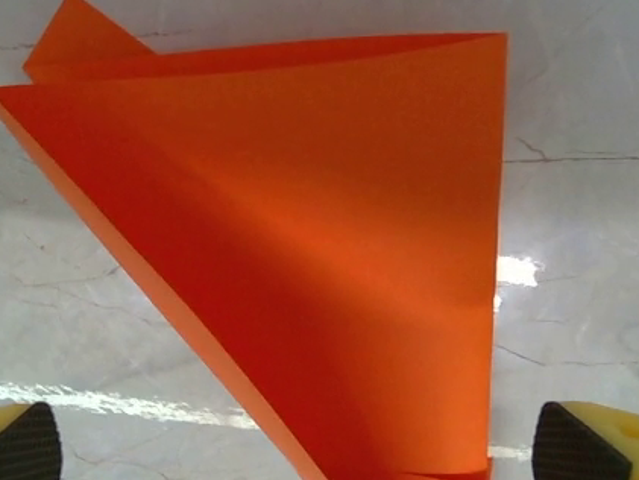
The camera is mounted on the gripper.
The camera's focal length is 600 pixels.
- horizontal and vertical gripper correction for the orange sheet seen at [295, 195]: 0.0 centimetres right and 2.7 centimetres up
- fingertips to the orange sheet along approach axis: 2.9 centimetres
